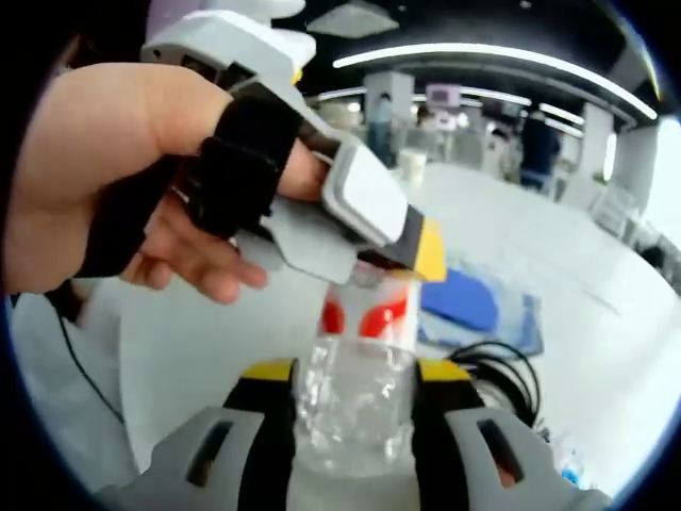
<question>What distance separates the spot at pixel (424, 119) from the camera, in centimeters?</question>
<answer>around 222.7 cm</answer>
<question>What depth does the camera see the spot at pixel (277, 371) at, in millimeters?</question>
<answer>around 83 mm</answer>
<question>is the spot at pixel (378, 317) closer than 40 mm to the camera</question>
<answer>nope</answer>
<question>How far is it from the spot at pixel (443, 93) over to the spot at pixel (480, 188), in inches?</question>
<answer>around 117.0 in</answer>
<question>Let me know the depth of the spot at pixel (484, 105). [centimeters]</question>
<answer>around 213.7 cm</answer>
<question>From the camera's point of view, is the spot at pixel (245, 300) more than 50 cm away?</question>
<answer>nope</answer>
